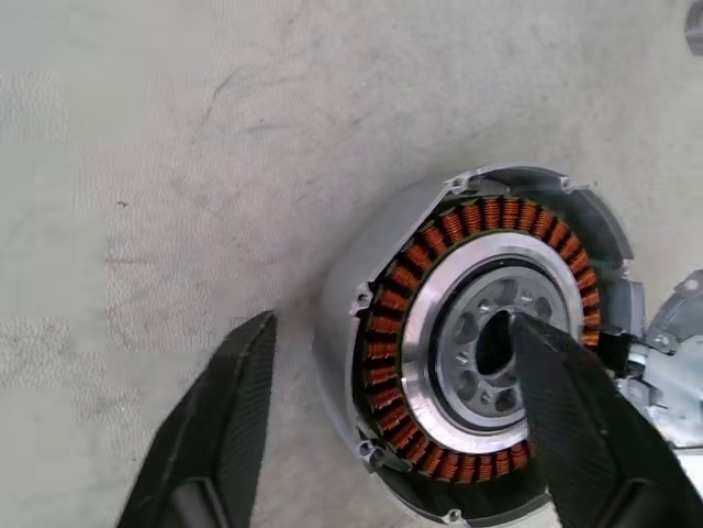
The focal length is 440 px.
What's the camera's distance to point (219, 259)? The depth is 103 millimeters.
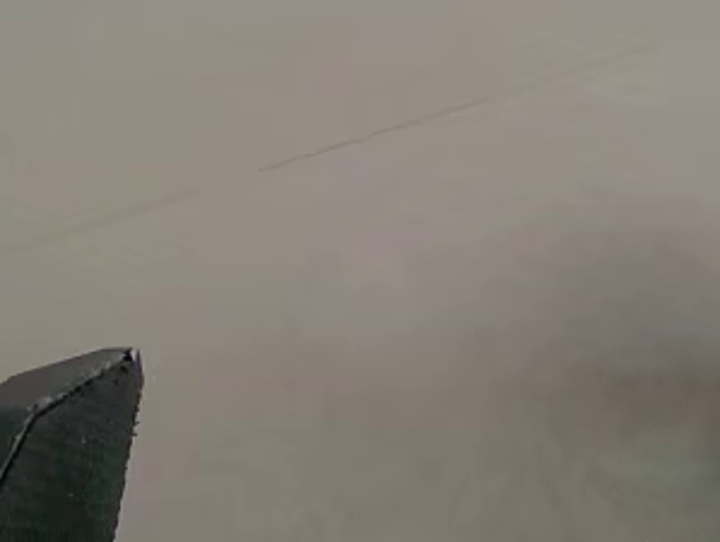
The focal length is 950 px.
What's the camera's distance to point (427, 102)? The depth is 366 millimeters.
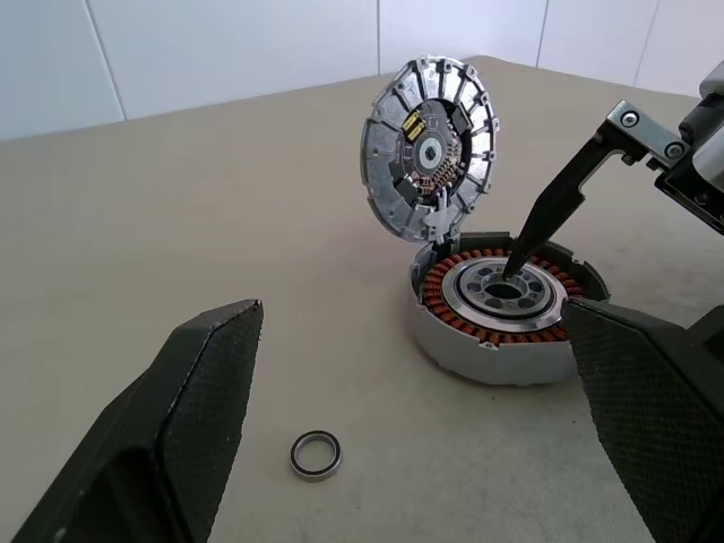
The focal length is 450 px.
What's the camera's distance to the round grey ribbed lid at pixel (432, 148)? The depth is 206 millimeters.
